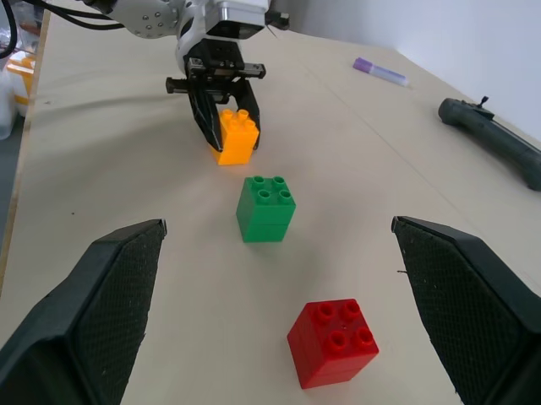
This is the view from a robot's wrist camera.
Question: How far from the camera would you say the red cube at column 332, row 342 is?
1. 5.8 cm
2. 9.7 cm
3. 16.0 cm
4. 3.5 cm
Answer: 3

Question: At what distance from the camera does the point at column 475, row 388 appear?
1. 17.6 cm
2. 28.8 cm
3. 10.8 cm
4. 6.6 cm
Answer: 4

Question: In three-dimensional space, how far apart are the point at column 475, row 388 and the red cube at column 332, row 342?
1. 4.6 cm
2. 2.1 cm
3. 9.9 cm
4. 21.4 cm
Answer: 3

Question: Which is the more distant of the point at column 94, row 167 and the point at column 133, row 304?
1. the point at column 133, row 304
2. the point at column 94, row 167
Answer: 2

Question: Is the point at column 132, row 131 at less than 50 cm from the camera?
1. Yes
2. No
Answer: 1

